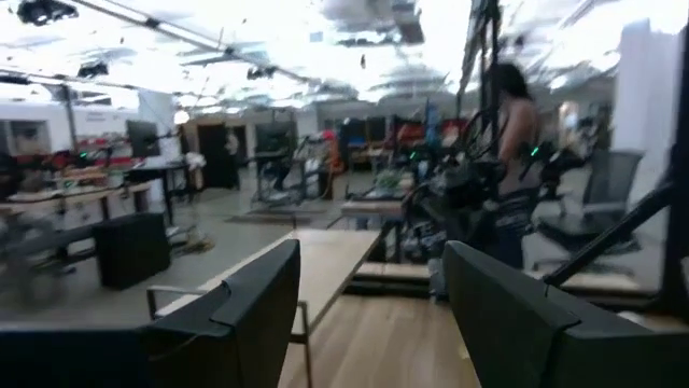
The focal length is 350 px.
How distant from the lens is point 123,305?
2566mm

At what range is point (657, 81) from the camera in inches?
120.71

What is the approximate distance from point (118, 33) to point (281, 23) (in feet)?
6.429

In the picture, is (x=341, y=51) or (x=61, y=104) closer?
(x=61, y=104)

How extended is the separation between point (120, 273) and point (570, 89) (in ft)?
15.928

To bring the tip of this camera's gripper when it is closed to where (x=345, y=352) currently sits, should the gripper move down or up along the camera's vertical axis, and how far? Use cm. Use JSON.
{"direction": "down", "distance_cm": 22.8}

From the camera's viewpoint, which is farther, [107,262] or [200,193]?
[200,193]

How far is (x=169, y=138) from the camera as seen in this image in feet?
13.842

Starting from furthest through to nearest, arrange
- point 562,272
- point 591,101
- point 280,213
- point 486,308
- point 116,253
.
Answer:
1. point 280,213
2. point 591,101
3. point 116,253
4. point 562,272
5. point 486,308

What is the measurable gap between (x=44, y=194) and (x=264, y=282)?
3587 mm

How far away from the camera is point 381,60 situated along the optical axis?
15.857ft

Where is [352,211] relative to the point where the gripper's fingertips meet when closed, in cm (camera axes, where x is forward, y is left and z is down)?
(165.7, -1.9, 5.6)

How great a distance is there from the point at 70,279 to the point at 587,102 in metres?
5.531

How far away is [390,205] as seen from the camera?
5.745ft

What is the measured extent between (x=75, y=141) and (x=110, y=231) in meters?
1.936

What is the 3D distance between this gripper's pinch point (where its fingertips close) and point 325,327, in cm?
56.4

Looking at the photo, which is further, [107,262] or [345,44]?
[345,44]

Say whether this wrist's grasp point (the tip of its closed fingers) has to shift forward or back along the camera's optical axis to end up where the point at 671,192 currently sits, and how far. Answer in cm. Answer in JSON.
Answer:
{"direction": "forward", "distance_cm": 45.6}

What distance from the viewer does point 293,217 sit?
16.026 feet

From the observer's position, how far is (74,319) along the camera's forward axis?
7.799ft

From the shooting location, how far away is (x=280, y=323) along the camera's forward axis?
3.22 inches

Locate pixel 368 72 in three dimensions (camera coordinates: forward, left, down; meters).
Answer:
(4.897, -0.308, -1.743)

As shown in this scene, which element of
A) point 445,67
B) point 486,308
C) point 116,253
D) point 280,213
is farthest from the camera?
point 280,213

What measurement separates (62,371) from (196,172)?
17.219ft

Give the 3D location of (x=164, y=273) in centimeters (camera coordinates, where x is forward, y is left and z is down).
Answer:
(316.6, 166.7, 69.6)

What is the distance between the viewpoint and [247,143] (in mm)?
5173

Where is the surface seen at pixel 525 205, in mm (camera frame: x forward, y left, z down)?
(549, -283, 13)
